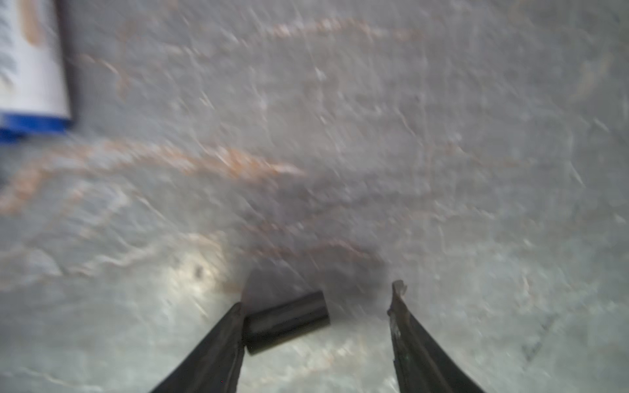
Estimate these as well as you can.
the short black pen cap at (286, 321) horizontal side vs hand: left
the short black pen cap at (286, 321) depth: 10 centimeters
